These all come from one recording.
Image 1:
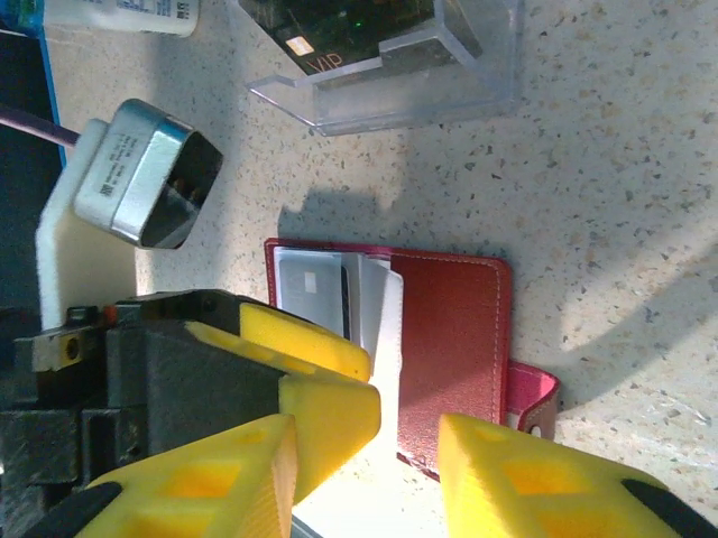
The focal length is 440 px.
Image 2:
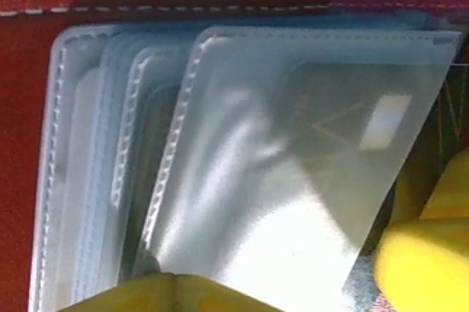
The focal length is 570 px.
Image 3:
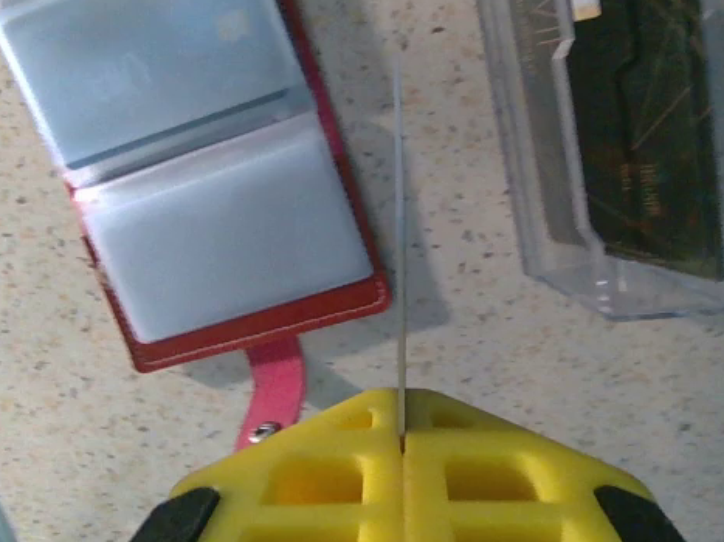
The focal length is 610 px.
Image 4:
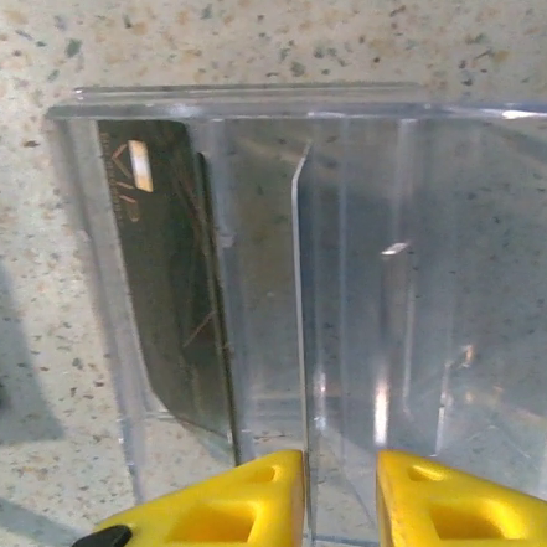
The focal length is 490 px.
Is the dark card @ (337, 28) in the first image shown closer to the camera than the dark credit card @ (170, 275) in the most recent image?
no
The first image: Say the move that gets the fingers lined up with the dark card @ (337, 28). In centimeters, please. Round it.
left: 1 centimetre; up: 8 centimetres
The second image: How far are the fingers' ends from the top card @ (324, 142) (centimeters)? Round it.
about 4 centimetres
